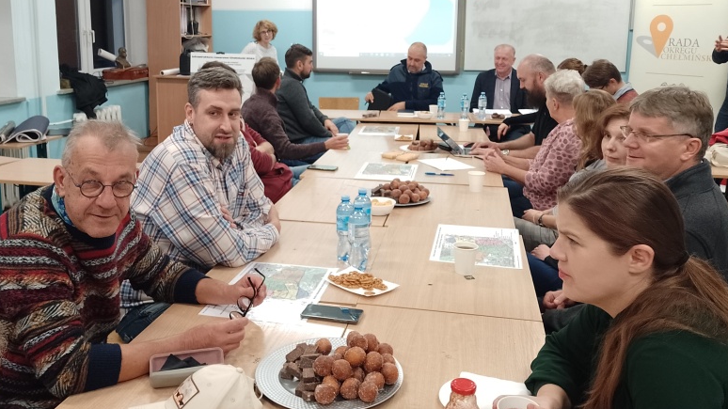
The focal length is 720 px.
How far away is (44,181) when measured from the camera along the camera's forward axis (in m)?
4.13

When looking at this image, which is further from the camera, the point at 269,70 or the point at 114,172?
the point at 269,70

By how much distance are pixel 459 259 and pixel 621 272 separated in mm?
1016

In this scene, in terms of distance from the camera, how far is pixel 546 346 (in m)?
1.80

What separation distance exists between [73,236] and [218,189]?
3.75ft

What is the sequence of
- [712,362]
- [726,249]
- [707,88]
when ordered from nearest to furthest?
[712,362] → [726,249] → [707,88]

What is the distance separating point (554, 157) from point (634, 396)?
280 centimetres

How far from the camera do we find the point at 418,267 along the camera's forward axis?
2.61 m

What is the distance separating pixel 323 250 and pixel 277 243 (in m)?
0.20

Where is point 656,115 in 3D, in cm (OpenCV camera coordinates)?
(100, -31, 250)

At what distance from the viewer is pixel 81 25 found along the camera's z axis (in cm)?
765

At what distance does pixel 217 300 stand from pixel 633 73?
23.6 ft

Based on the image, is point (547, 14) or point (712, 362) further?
point (547, 14)

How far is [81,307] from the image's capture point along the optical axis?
191 cm

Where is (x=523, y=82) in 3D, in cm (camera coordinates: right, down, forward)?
(131, -101, 599)

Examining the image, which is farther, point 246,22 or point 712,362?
point 246,22

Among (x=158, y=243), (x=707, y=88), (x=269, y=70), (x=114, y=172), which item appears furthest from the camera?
(x=707, y=88)

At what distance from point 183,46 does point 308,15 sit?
1605 mm

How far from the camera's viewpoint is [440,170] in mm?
4412

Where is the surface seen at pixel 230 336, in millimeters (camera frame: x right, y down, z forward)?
(-344, 340, 1831)

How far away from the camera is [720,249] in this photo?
7.44 feet

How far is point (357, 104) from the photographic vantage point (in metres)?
7.86

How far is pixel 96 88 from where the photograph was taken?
7.21m
